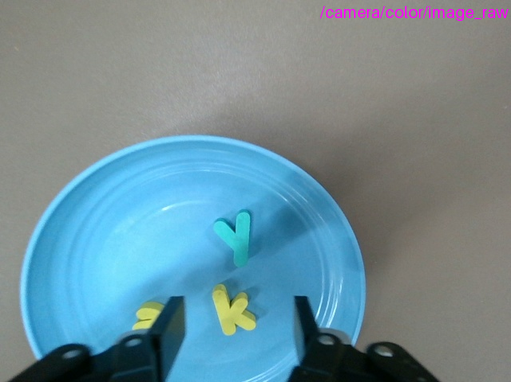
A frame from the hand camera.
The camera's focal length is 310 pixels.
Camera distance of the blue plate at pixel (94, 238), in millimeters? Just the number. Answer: 184
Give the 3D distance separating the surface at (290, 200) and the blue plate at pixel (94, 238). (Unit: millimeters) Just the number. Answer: 119
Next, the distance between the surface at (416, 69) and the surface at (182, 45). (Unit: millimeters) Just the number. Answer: 142
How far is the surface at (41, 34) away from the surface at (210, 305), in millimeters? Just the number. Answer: 187
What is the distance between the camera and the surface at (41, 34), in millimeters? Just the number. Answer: 171
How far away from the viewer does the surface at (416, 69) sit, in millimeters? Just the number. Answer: 189
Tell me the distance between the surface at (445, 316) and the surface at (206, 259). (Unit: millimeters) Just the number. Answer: 176
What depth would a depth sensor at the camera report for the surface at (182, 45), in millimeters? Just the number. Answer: 178
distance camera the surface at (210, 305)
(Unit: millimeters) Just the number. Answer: 198
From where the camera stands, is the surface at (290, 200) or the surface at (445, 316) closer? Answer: surface at (290, 200)
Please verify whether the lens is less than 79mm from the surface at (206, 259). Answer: No.
